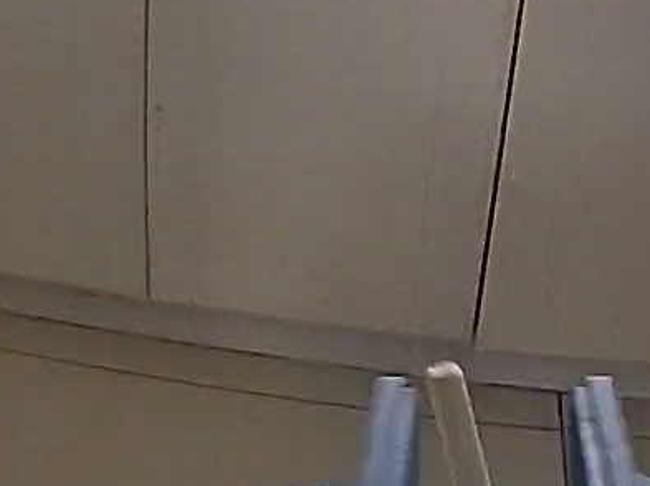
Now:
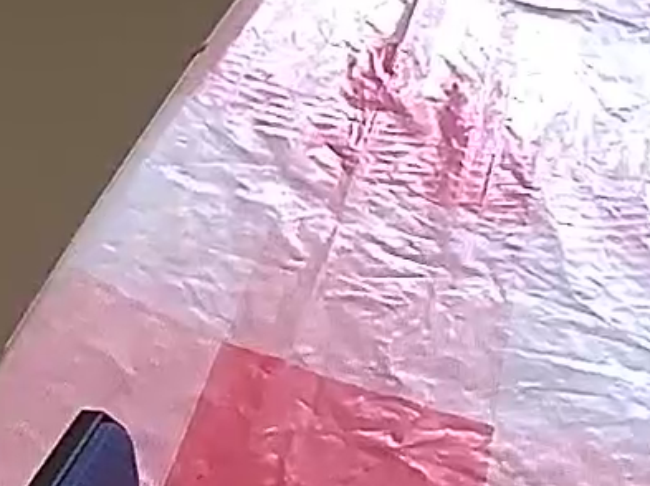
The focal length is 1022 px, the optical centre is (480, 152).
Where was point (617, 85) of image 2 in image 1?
out of view
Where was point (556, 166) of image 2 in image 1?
out of view
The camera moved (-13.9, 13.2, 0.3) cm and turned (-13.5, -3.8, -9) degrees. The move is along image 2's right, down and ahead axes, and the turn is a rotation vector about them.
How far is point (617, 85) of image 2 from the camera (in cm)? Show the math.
Match in image 1: out of view, so can't triangulate
Depth ≈ 29.4 cm
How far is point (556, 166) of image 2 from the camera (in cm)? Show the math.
Match in image 1: out of view, so can't triangulate
Depth ≈ 25.8 cm
